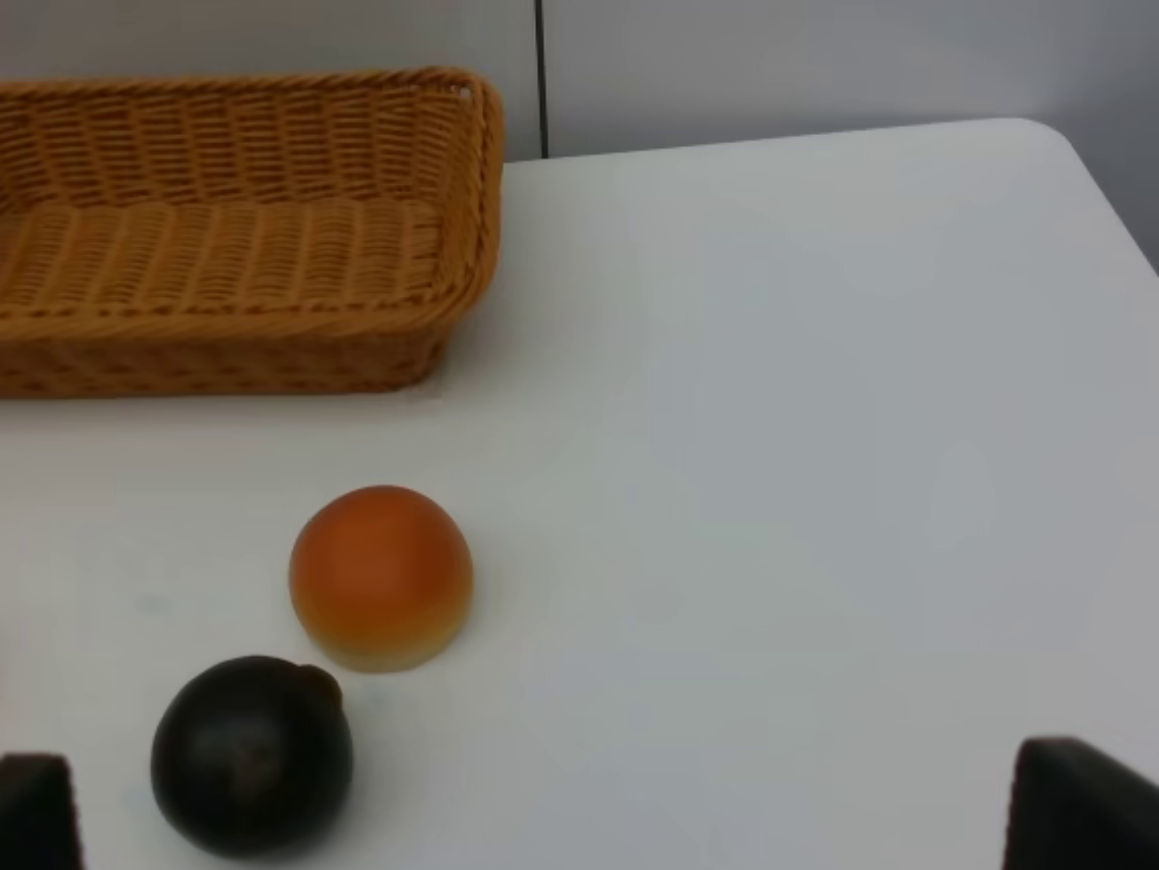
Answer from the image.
(1) If the tan basket located at (x=188, y=235) were pushed directly toward the centre of the photo, which way would it move in the image, left or right?
Solution: right
(2) If someone blew on the tan basket located at (x=188, y=235) from the side facing the middle of the photo, which way would it drift in the image, left or right?
Solution: left
